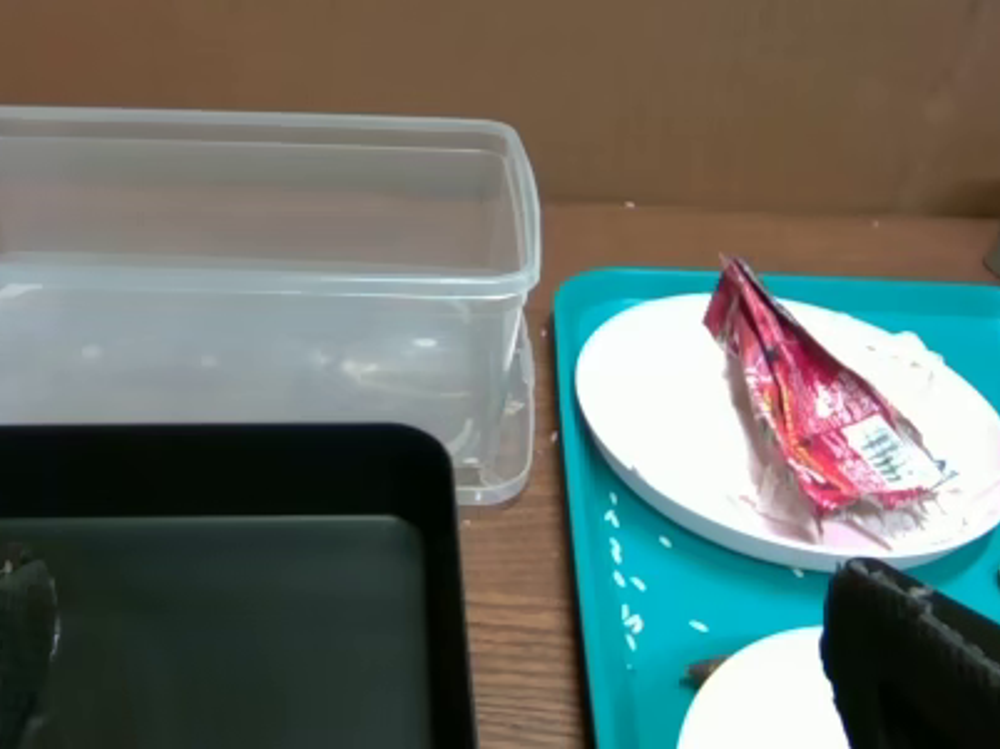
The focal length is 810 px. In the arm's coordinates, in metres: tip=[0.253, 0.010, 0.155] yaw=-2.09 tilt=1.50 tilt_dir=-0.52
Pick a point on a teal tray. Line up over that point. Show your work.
Teal tray: at (615, 578)
Spot straight below the gripper: below the picture
Error right in the picture ≈ 0.071 m
Error up in the picture ≈ 0.143 m
Picture right, in the arm's axes = (cos(yaw), sin(yaw)) = (cos(-2.09), sin(-2.09)) = (-0.496, -0.868)
Picture up, in the arm's axes = (-sin(yaw), cos(yaw)) = (0.868, -0.496)
Move = error right × picture right + error up × picture up = 0.071 × (-0.496, -0.868) + 0.143 × (0.868, -0.496) = (0.089, -0.133) m
Target = tip + move = (0.253, 0.010) + (0.089, -0.133) = (0.342, -0.123) m
Length of the move = √(0.089² + (-0.133)²) = 0.160 m
Lined up to begin with (within 0.02 m)? 0.160 ≥ 0.02, so no
